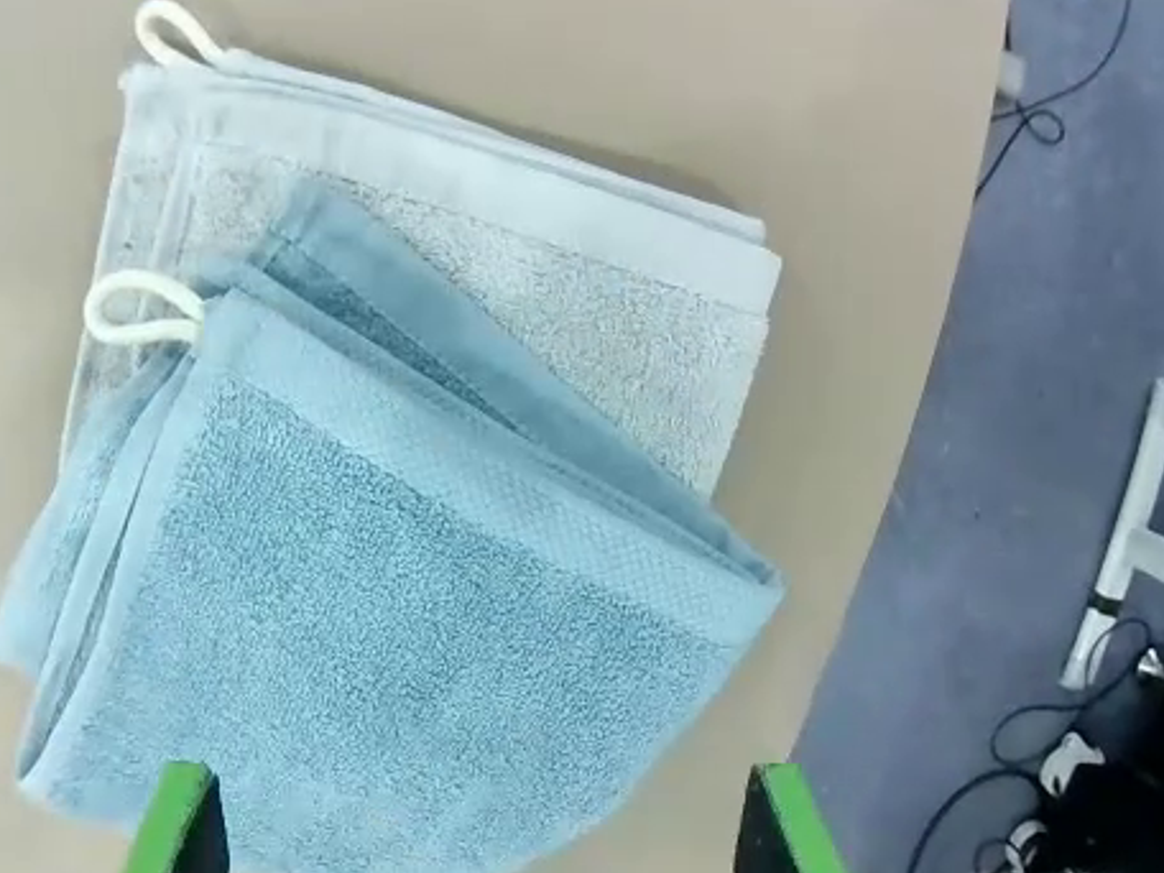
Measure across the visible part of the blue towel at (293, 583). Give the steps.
Physical size ≈ 18.9 cm
Opposite edges: (95, 412), (580, 831)
Apparent size = √((580 - 95)² + (831 - 412)²) = 641 px
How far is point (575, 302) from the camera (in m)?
0.262
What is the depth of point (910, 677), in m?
1.272
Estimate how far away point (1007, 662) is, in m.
1.264
